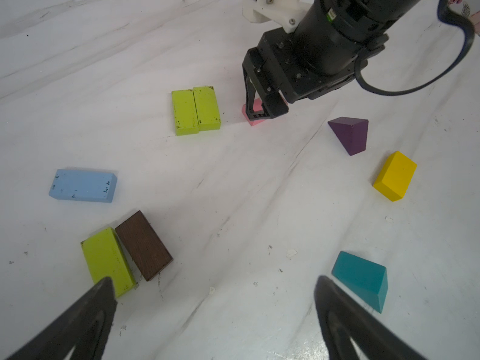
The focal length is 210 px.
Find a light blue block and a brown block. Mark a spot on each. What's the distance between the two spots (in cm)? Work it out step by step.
Light blue block: at (82, 185), depth ≈ 22.2 cm
Brown block: at (144, 245), depth ≈ 20.5 cm
Offset across the image ≈ 9.2 cm
Depth offset = 22.2 - 20.5 = 1.7 cm
Total distance = sqrt(offset across the image^2 + depth offset^2) = sqrt(9.2^2 + 1.7^2) = 9.4 cm
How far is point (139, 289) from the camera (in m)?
0.203
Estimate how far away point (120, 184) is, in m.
0.242
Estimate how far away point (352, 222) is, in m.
0.250
